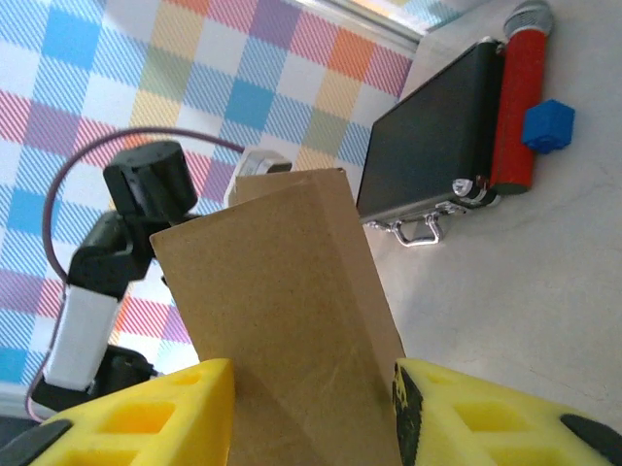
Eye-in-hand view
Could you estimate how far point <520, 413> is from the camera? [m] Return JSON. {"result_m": 0.065}
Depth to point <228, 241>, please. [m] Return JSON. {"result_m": 0.092}
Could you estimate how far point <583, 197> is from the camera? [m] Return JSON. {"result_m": 0.352}
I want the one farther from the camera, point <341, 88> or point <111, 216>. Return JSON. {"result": "point <341, 88>"}
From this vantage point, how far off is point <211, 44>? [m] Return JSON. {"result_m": 0.764}
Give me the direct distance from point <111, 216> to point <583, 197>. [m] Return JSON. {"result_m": 0.467}
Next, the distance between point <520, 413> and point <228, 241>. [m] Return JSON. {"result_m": 0.068}
